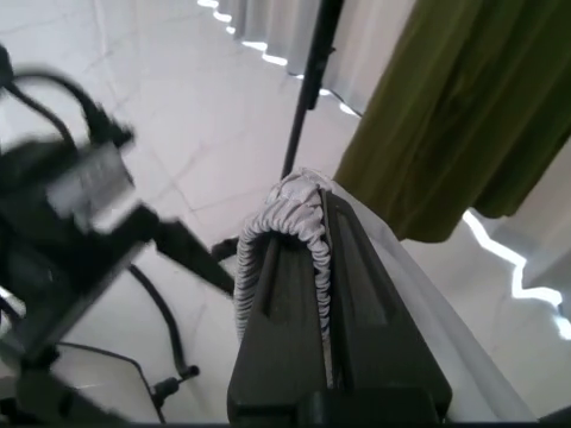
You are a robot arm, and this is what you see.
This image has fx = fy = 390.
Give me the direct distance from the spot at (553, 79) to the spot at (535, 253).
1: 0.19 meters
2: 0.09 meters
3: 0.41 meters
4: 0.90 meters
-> 4
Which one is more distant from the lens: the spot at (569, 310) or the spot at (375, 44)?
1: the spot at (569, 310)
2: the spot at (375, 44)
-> 2
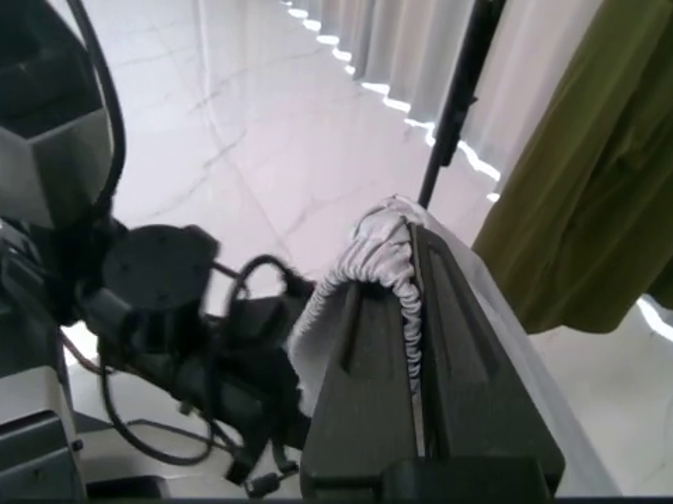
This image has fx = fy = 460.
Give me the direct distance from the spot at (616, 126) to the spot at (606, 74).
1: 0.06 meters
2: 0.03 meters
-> 1
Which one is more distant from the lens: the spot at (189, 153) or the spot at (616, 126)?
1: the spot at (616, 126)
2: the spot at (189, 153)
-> 2
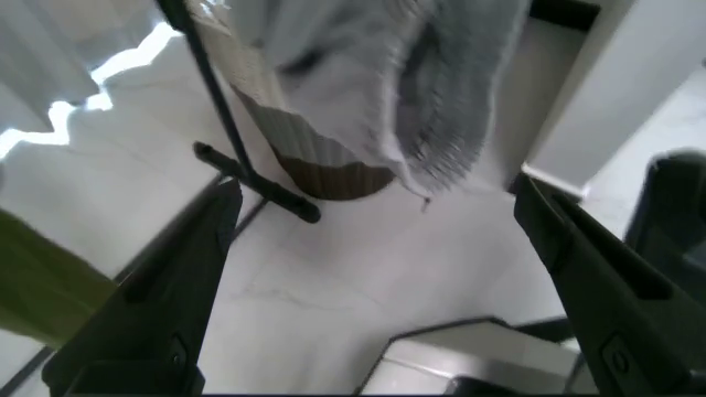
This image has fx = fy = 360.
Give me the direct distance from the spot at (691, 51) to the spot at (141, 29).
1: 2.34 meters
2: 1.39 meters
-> 2
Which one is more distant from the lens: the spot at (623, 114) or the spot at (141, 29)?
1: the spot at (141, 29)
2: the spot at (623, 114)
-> 1
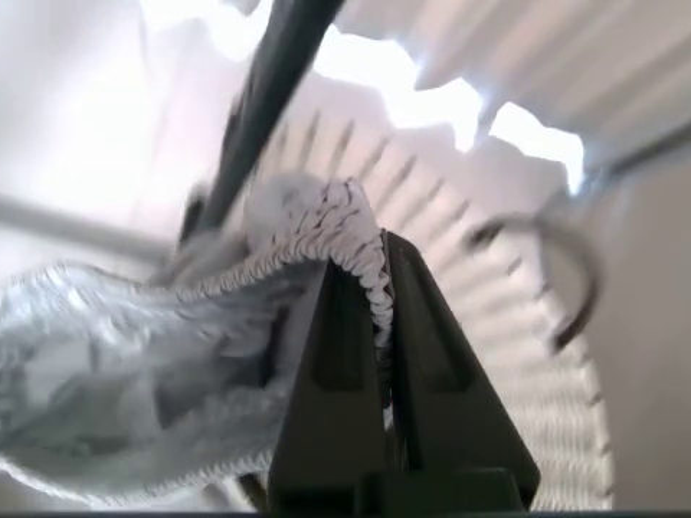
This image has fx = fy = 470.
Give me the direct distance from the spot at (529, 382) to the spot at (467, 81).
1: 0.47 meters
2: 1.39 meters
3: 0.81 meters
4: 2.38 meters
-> 3
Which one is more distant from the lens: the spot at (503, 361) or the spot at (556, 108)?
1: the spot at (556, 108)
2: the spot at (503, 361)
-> 1
